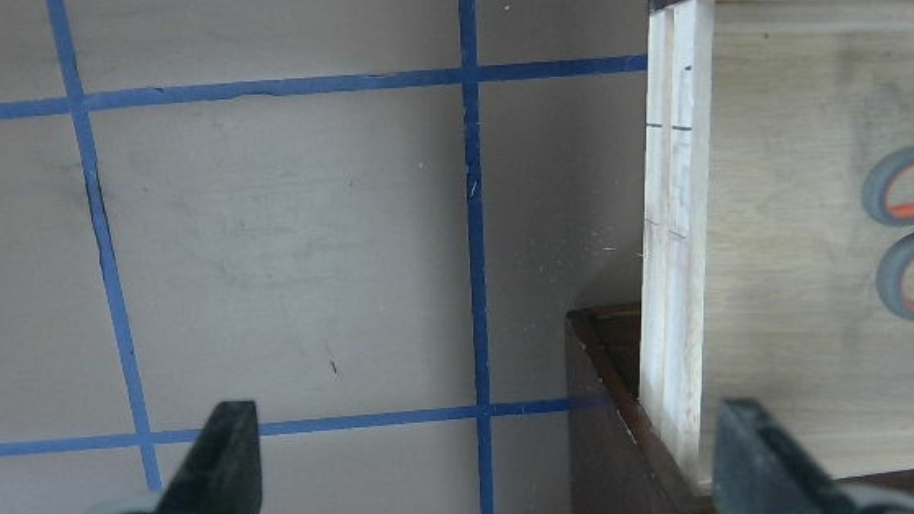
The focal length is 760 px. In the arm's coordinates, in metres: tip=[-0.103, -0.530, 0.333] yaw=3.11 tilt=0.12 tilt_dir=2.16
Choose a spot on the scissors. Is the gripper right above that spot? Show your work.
Scissors: pixel (900, 165)
Going straight down, the gripper lands at: (425, 128)
Offset right in the image ≈ 0.234 m
Offset up in the image ≈ -0.008 m
Image right, in the arm's axes = (cos(yaw), sin(yaw)) = (cos(3.11), sin(3.11)) = (-1.000, 0.032)
Image up, in the arm's axes = (-sin(yaw), cos(yaw)) = (-0.032, -1.000)
Move = offset right · image right + offset up · image up = 0.234 · (-1.000, 0.032) + (-0.008) · (-0.032, -1.000) = (-0.234, 0.015) m
Target = tip + move = (-0.103, -0.530) + (-0.234, 0.015) = (-0.337, -0.515) m
Distance to move = √((-0.234)² + 0.015²) = 0.234 m
Lined up (within 0.02 m)? 0.234 ≥ 0.02, so no
